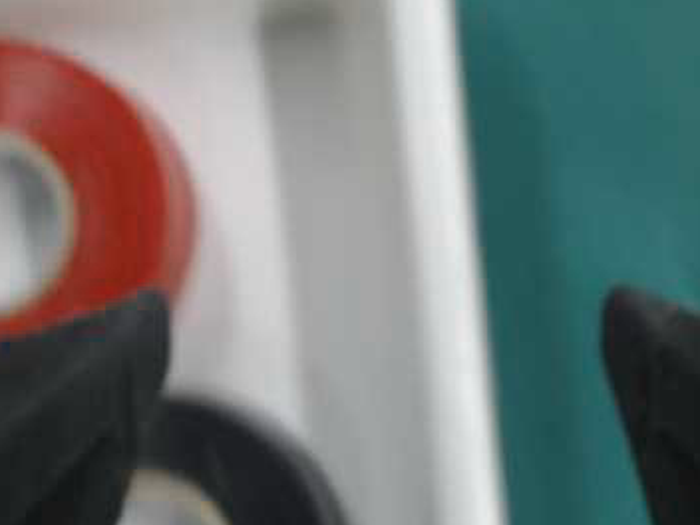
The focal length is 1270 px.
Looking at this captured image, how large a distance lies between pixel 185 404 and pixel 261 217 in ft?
0.139

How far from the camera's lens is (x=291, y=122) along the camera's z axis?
25.0 centimetres

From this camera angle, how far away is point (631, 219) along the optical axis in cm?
23.8

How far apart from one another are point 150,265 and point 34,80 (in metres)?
0.041

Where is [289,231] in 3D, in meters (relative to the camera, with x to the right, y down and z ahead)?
(-0.012, -0.006, 0.249)

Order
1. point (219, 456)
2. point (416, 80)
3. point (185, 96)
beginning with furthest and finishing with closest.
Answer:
1. point (185, 96)
2. point (219, 456)
3. point (416, 80)

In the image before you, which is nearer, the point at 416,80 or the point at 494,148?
the point at 416,80

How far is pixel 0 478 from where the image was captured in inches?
4.29

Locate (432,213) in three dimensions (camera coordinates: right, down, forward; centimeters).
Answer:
(1.3, -0.8, 20.3)

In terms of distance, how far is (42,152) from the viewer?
0.236 m

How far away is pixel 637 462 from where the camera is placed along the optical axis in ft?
0.491

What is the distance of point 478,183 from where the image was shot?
0.243 metres

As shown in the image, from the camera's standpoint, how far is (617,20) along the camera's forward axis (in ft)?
0.789

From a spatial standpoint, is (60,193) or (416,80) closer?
(416,80)

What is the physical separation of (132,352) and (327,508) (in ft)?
0.296

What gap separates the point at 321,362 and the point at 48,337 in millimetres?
113

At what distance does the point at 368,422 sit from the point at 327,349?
0.054 ft

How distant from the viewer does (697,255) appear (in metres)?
0.235

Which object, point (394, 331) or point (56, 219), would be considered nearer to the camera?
point (394, 331)

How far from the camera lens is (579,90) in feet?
0.791

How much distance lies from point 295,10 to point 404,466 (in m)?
0.091

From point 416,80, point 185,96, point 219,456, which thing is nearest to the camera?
point 416,80

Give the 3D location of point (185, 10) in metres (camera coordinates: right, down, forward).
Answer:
(-0.032, -0.050, 0.251)
